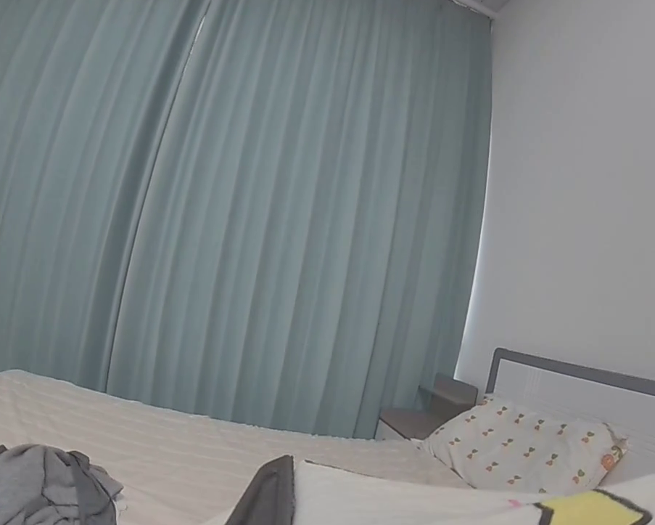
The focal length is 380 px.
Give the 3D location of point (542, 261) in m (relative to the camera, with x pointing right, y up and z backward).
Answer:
(0.909, 0.009, -1.477)

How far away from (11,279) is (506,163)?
8.049 feet

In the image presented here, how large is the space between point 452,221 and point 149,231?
4.848 ft

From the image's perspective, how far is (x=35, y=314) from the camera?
135.0 centimetres

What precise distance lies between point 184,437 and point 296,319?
0.750 metres

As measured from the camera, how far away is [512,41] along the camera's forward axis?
190.6cm

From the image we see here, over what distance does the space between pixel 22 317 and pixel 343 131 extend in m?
1.732

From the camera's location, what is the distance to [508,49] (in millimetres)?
1939

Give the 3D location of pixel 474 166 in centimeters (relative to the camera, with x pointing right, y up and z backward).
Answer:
(81.2, 52.5, -197.9)

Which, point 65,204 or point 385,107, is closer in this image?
point 65,204

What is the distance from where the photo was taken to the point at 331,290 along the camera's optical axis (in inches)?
67.64

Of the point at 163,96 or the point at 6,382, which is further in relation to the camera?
the point at 163,96

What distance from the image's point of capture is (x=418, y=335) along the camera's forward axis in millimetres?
1846

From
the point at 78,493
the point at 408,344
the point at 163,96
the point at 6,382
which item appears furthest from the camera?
the point at 408,344

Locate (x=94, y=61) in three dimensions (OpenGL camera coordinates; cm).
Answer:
(-109.9, 97.9, -147.6)

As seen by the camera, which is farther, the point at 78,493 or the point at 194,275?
the point at 194,275

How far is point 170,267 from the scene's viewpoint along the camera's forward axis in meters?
1.531

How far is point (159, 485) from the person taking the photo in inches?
29.52

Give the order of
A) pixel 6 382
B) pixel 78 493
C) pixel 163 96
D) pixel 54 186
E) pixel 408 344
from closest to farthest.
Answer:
pixel 78 493 < pixel 6 382 < pixel 54 186 < pixel 163 96 < pixel 408 344

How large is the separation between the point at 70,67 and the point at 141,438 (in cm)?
168.7

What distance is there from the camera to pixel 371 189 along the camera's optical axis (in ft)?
5.933

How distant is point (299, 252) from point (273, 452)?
875 millimetres

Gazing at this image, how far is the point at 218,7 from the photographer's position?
1660mm
